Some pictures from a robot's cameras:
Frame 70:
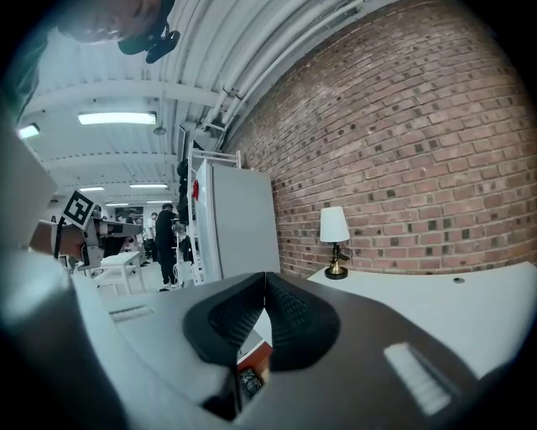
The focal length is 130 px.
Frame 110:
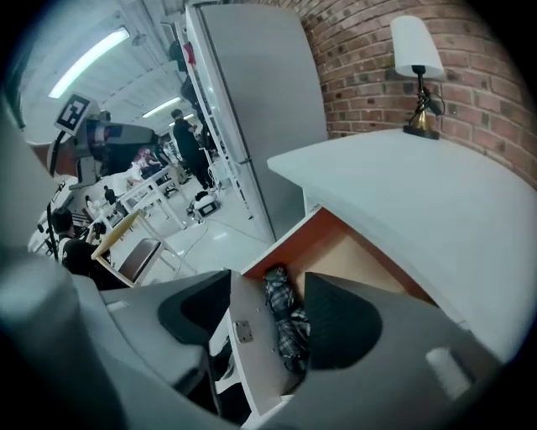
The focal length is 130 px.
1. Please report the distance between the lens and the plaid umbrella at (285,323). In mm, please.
I'd estimate 219 mm.
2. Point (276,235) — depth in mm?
Around 854 mm.
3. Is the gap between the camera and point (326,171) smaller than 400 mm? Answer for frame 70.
no
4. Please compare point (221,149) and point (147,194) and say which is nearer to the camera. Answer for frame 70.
It's point (221,149).
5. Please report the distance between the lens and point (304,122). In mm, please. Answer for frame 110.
550 mm or so.
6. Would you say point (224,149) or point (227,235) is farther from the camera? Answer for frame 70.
Point (224,149), by depth.
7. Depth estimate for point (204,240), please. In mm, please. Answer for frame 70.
I'd say 822 mm.
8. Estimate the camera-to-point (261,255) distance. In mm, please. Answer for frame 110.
About 294 mm.
